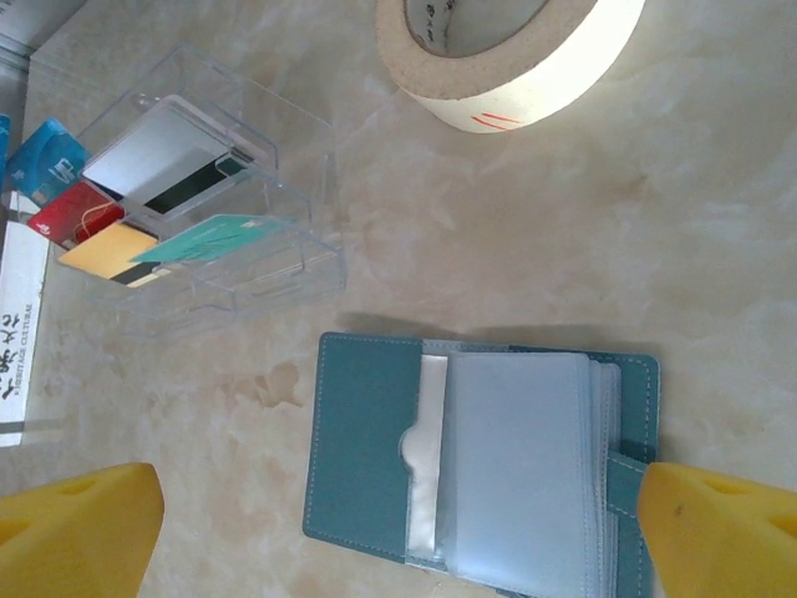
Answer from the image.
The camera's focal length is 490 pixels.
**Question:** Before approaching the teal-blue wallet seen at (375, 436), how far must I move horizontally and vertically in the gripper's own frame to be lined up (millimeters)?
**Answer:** Go 12 mm left and 91 mm down.

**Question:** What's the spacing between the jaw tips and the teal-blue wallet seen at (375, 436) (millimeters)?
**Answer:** My estimate: 151 mm.

